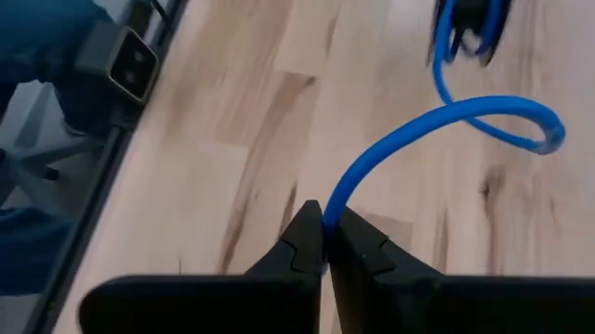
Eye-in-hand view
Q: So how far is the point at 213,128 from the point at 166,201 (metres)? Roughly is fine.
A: Around 0.07 m.
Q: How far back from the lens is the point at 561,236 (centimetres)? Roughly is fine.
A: About 21 cm from the camera.
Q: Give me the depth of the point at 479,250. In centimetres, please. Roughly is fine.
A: It's roughly 21 cm from the lens.
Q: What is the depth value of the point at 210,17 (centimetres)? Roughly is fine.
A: Around 28 cm.
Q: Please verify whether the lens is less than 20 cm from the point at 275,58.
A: No
